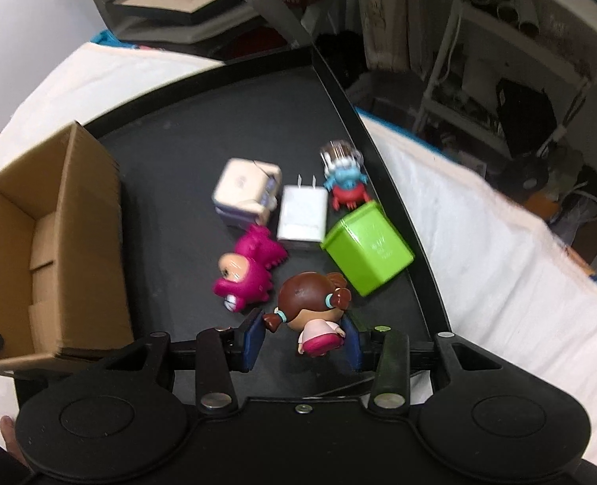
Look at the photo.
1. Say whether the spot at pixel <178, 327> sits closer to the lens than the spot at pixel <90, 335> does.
no
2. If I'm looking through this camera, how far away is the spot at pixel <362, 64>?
57.7 cm
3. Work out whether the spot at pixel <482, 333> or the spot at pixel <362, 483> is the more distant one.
the spot at pixel <482, 333>
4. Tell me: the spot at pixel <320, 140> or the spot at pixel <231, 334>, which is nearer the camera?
the spot at pixel <231, 334>
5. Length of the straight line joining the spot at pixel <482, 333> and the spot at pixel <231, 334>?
19.4 cm
